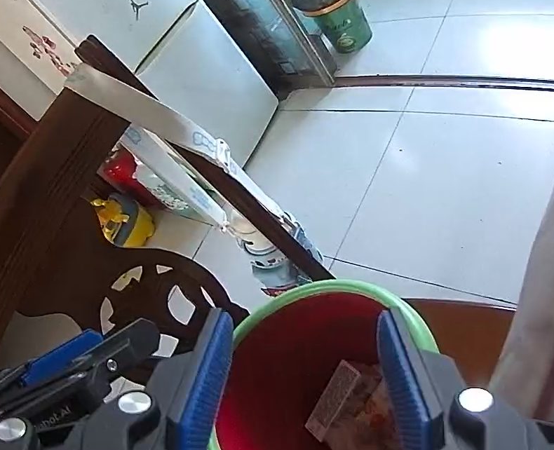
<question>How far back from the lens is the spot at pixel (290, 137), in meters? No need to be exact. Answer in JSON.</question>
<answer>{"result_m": 1.7}</answer>
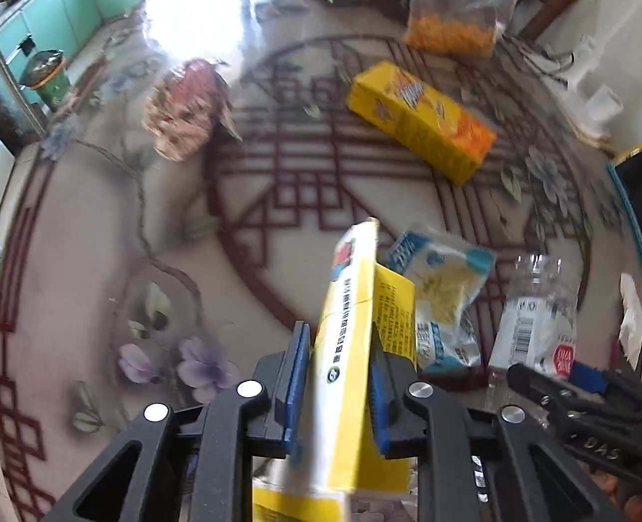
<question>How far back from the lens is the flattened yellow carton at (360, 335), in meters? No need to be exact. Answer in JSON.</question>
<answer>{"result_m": 0.1}</answer>
